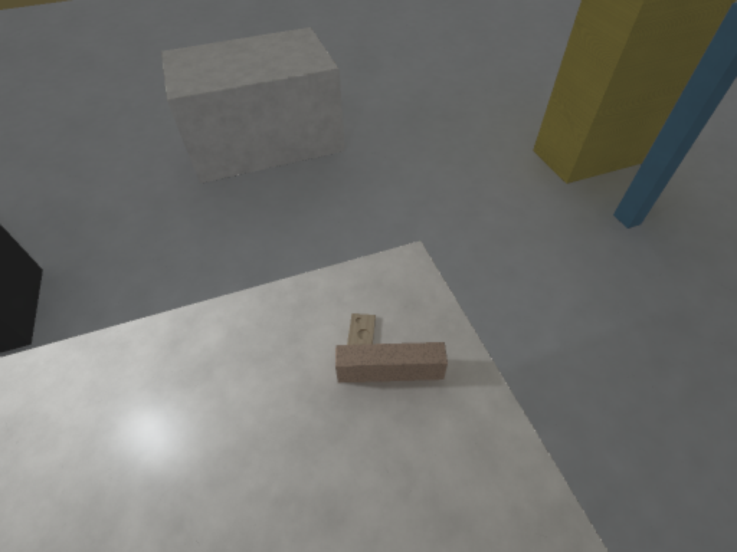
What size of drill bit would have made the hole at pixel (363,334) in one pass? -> Around 1.9 centimetres.
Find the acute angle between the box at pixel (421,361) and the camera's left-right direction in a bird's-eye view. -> Around 1°.
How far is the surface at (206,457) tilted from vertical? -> Around 90°.
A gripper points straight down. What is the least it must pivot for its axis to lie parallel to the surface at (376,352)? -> Around 90°.
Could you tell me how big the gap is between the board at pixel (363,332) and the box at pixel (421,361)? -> Around 1.4 centimetres.
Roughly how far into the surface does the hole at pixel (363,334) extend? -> Around 0.5 centimetres.
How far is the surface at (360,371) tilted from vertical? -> Around 2°.
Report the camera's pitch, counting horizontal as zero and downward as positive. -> Around 51°.
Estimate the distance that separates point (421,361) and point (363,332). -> Around 11.9 centimetres.
